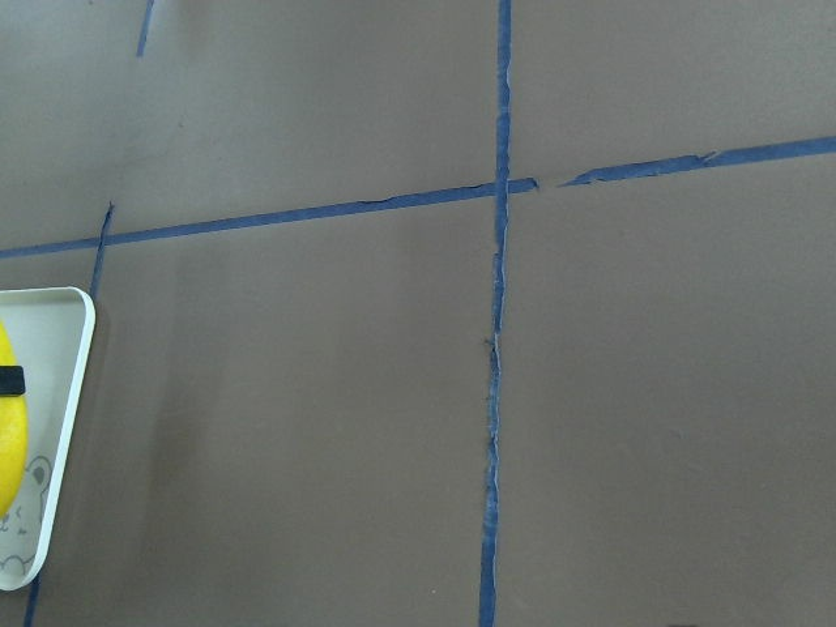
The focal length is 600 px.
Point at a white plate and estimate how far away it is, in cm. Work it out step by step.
Pixel: (50, 323)
Edge pixels: (47, 289), (47, 547)
Span in the image = 547 - 289 = 258 px
Physical span: about 23.9 cm
Depth = focal length * physical span / span in the image = 600 * 23.9 / 258 = 55.6 cm
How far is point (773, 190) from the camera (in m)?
0.350
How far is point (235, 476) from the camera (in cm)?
45.5
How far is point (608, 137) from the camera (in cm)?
39.9
